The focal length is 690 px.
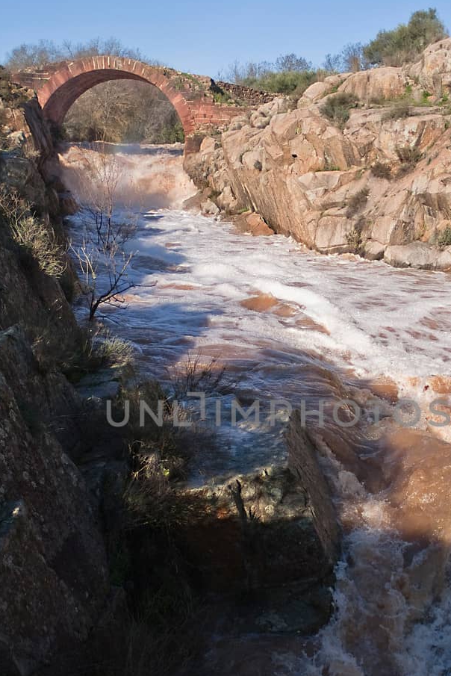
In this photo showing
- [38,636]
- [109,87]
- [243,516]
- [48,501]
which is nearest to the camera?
[38,636]

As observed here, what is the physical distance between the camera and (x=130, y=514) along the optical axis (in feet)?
15.9

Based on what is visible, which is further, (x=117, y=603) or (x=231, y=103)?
(x=231, y=103)

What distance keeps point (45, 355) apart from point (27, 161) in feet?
28.7

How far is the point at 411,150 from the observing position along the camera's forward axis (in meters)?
18.5

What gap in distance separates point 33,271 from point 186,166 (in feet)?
65.9

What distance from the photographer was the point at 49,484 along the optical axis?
14.0 ft

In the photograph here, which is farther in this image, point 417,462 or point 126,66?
point 126,66

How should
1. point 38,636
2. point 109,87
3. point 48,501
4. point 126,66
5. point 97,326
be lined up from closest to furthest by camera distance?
point 38,636, point 48,501, point 97,326, point 126,66, point 109,87

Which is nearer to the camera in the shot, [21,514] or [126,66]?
[21,514]

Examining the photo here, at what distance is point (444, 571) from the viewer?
4.96 metres

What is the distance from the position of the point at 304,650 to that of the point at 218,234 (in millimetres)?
17361

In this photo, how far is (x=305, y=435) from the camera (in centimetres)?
643

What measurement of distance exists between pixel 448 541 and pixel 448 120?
15.7m

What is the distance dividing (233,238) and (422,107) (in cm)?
633

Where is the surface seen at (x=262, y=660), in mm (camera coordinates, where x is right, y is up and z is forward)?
(241, -2143, 4413)

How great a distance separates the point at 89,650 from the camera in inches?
144

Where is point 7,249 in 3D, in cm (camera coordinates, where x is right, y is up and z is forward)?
(-217, 86, 723)

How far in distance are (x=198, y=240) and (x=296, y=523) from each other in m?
15.6

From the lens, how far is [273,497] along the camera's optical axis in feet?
16.6

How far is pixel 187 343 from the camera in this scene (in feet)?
32.4

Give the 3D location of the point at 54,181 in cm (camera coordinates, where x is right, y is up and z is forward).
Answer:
(-520, 473, 2229)

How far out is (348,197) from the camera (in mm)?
18781
